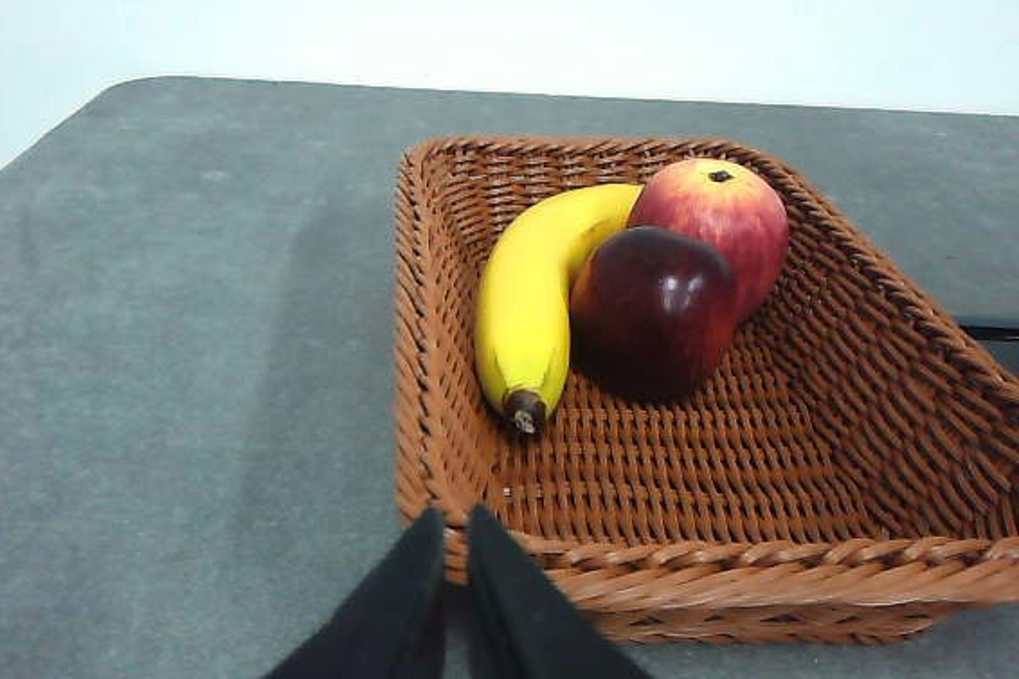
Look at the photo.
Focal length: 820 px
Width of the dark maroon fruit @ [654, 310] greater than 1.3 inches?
Yes

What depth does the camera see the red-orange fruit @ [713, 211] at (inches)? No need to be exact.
That's 13 inches.

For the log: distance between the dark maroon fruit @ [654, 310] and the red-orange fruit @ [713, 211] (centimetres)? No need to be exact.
My estimate is 6 centimetres.

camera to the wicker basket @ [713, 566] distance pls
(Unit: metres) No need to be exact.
Somewhere near 0.19 metres.

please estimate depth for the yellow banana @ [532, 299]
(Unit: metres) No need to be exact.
Roughly 0.31 metres.

